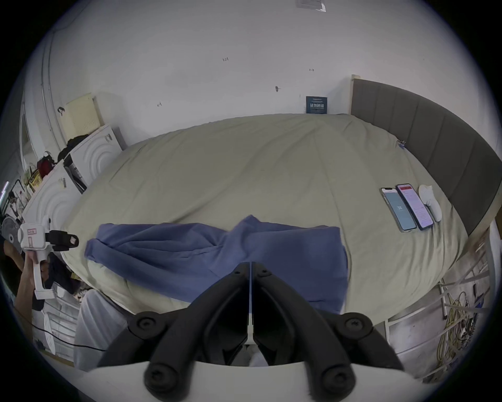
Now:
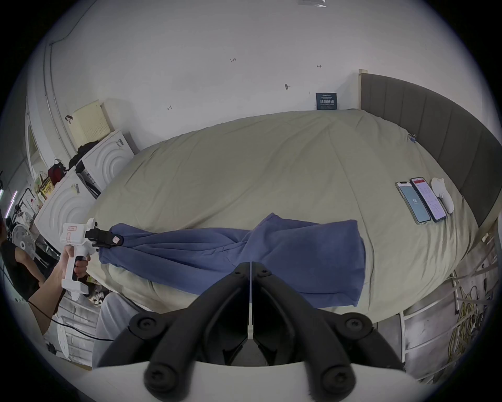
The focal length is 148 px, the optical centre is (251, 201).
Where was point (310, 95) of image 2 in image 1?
[300, 98]
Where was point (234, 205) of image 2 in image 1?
[210, 206]
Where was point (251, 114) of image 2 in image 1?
[239, 115]
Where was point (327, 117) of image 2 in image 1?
[315, 121]
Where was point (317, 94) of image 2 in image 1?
[307, 98]
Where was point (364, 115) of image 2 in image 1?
[353, 120]
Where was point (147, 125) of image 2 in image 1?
[136, 121]
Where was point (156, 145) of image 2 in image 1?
[143, 142]
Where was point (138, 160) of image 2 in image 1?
[125, 157]
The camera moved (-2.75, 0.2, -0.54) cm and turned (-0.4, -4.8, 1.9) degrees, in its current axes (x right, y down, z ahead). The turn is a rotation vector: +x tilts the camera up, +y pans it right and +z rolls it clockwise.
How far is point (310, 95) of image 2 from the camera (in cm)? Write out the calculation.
Match in image 1: (300, 98)
Lens distortion: too large to triangulate
Estimated depth ≈ 89.0 cm
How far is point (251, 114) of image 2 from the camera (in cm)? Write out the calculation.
Match in image 1: (239, 115)
Lens distortion: too large to triangulate
Estimated depth ≈ 106.0 cm
